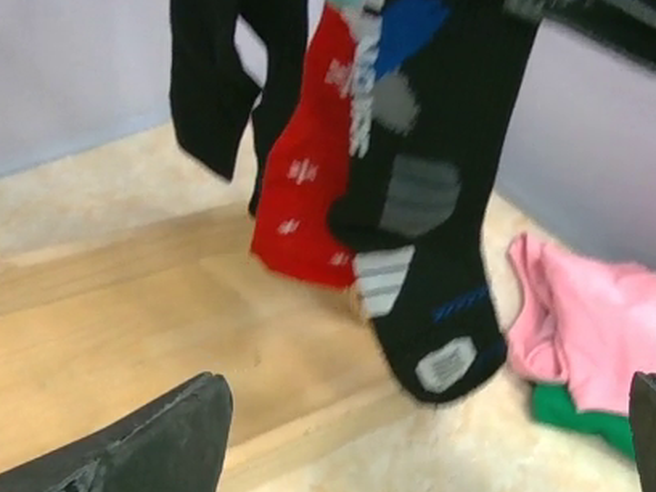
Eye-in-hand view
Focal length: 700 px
The z-distance from the camera to the spot at (90,63) is 71.9 cm.
The estimated distance from the spot at (90,63) to the hanging black sock seen at (444,156) is 48.1 cm.
The real-world distance between the spot at (241,340) and the spot at (182,312) is approximately 5.7 cm.
From the viewpoint of this photo, the hanging black sock seen at (444,156) is 35.2 cm away.
The spot at (13,344) lies at a distance from the spot at (126,357) of about 8.3 cm.
The spot at (241,340) is at a depth of 61.0 cm.
Of the pair the spot at (126,357) and the spot at (73,69), the one farther out is the spot at (73,69).
Between the spot at (489,39) and the spot at (13,344), the one closer to the camera is the spot at (489,39).
